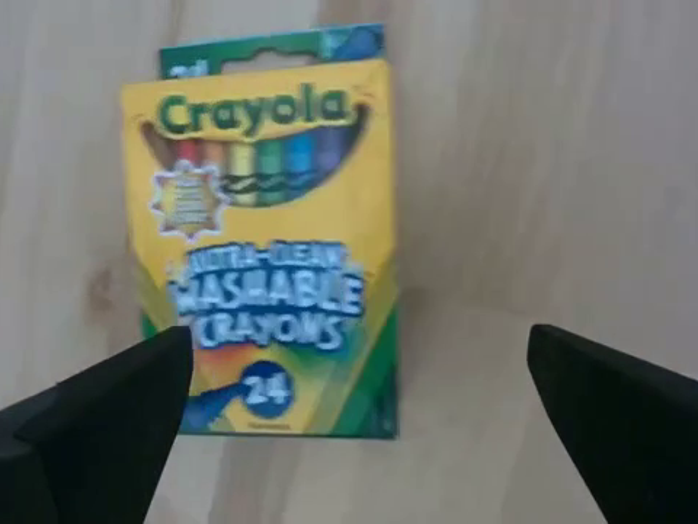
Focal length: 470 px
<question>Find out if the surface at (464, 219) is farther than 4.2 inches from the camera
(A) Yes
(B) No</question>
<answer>A</answer>
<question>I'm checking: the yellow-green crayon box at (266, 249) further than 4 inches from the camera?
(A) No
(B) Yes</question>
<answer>B</answer>
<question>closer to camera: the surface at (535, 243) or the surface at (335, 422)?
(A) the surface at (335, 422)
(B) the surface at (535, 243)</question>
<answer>A</answer>
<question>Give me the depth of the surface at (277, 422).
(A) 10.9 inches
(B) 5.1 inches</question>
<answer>B</answer>
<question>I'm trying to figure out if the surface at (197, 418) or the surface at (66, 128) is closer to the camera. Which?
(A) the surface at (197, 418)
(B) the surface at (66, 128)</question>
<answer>A</answer>
